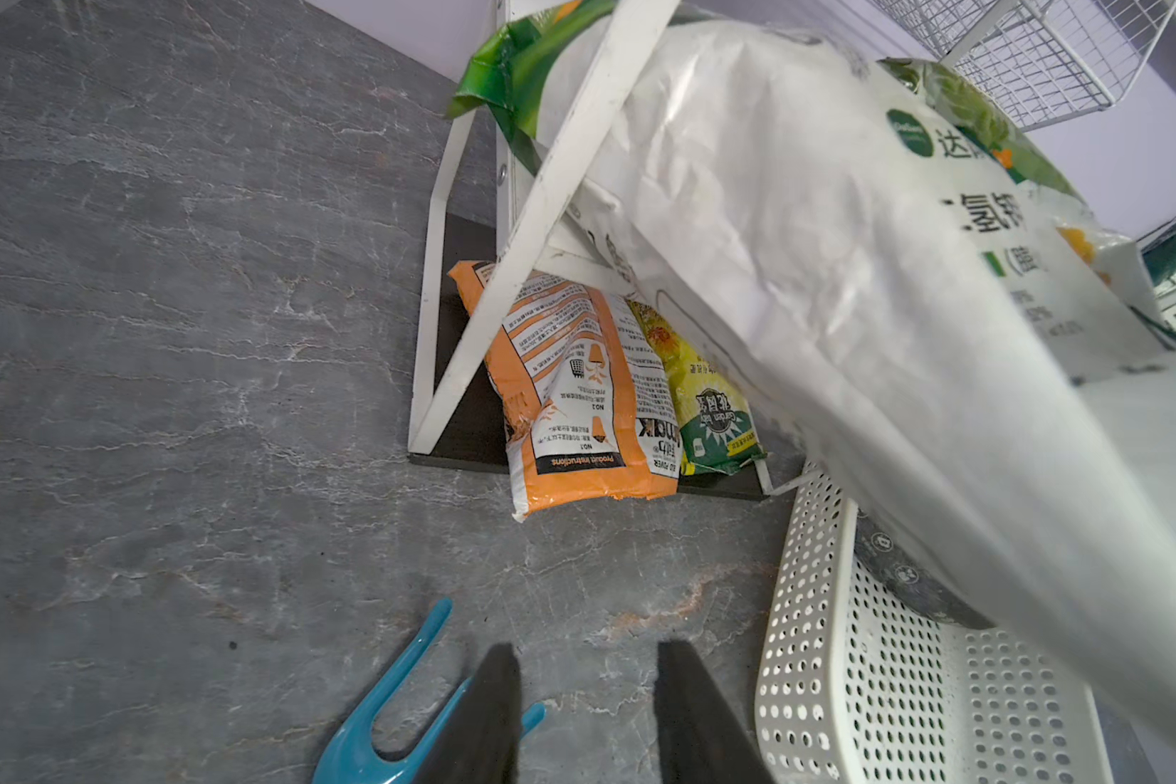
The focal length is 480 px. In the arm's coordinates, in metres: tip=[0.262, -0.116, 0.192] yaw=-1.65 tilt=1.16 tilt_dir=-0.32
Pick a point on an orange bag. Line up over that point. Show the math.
Orange bag: pixel (574, 369)
Going straight down, the gripper lands at: (395, 728)
Offset right in the image ~ 0.046 m
Offset up in the image ~ 0.156 m
Image right, in the arm's axes = (cos(yaw), sin(yaw)) = (cos(-1.65), sin(-1.65)) = (-0.079, -0.997)
Image up, in the arm's axes = (-sin(yaw), cos(yaw)) = (0.997, -0.079)
Move = offset right * image right + offset up * image up = 0.046 * (-0.079, -0.997) + 0.156 * (0.997, -0.079) = (0.152, -0.058) m
New position = tip + move = (0.262, -0.116) + (0.152, -0.058) = (0.414, -0.174) m
Distance to move = sqrt(0.152**2 + (-0.058)**2) = 0.163 m
Lined up before moving (within 0.02 m)? 0.163 >= 0.02, so no
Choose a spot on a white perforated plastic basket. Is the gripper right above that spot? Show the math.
White perforated plastic basket: pixel (921, 723)
Going straight down, the gripper lands at: (395, 728)
Offset right in the image ~ 0.397 m
Offset up in the image ~ 0.012 m
Image right, in the arm's axes = (cos(yaw), sin(yaw)) = (cos(-1.65), sin(-1.65)) = (-0.079, -0.997)
Image up, in the arm's axes = (-sin(yaw), cos(yaw)) = (0.997, -0.079)
Move = offset right * image right + offset up * image up = 0.397 * (-0.079, -0.997) + 0.012 * (0.997, -0.079) = (-0.019, -0.397) m
New position = tip + move = (0.262, -0.116) + (-0.019, -0.397) = (0.243, -0.513) m
Distance to move = sqrt((-0.019)**2 + (-0.397)**2) = 0.397 m
Lined up (within 0.02 m)? 0.397 >= 0.02, so no
